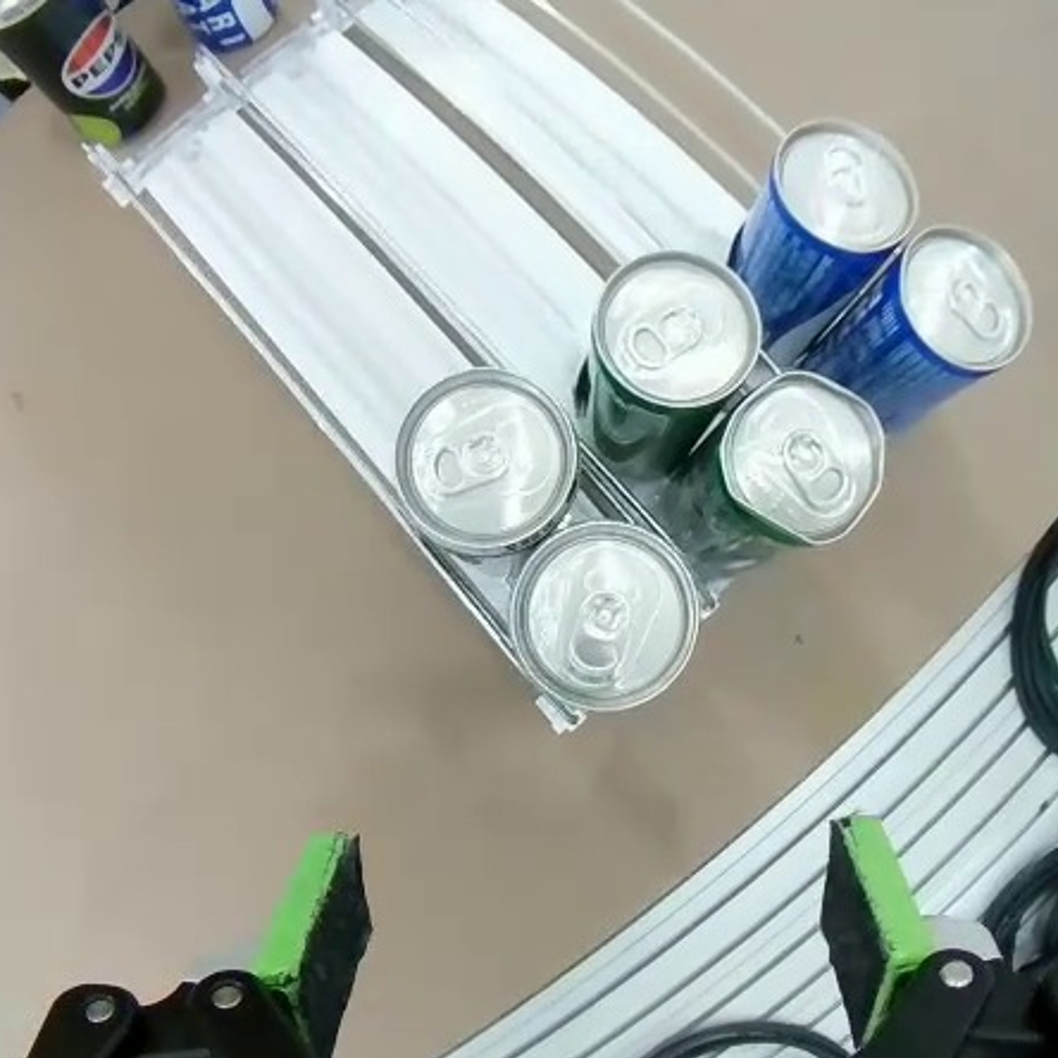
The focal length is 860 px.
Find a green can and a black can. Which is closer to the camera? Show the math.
Green can: at (677, 334), depth ≈ 24.9 cm
Black can: at (67, 46), depth ≈ 33.3 cm
Comparison: 24.9 < 33.3
Closer to the camera: green can
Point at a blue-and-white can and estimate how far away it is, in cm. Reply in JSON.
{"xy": [835, 208], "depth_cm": 24.4}
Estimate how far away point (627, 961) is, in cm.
52.3
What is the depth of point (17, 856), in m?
0.41
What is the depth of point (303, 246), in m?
0.40
